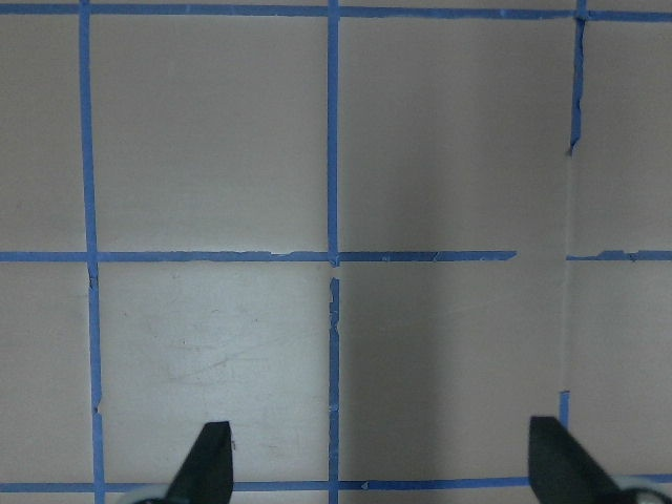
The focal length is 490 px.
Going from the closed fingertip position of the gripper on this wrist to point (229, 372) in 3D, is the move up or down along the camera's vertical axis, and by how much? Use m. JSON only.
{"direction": "down", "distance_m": 0.063}

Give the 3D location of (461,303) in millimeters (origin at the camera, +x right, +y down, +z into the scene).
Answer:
(125, 51, 497)

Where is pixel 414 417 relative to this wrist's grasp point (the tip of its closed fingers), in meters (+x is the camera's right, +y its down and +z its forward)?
(0.065, 0.112, 0.344)

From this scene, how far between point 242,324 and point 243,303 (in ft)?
0.071

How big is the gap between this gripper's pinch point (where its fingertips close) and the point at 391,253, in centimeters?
33.9

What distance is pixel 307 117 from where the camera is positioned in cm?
48.0

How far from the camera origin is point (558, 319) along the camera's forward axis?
1.642 feet

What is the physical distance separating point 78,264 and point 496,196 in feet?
1.387

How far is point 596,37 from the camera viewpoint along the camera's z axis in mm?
482

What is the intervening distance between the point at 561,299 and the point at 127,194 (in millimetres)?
449

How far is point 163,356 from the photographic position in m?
0.493

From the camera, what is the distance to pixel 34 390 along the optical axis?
492mm

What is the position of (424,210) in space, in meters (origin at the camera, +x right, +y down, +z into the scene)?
(0.086, -0.044, 0.489)

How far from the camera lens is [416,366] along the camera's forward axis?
0.501m

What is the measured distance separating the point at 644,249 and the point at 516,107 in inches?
7.74

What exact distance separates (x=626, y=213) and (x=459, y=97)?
208mm

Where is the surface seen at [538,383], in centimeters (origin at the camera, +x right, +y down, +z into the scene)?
(20.6, 13.5, 50.5)

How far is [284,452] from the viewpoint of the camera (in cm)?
50.3

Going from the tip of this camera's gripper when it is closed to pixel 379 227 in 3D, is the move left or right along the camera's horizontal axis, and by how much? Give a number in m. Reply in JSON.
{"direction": "right", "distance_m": 0.028}

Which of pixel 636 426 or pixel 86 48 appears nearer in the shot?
pixel 86 48

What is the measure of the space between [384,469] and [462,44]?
1.438ft

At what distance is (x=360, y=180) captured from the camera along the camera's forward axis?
486 mm

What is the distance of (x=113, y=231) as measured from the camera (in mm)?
483
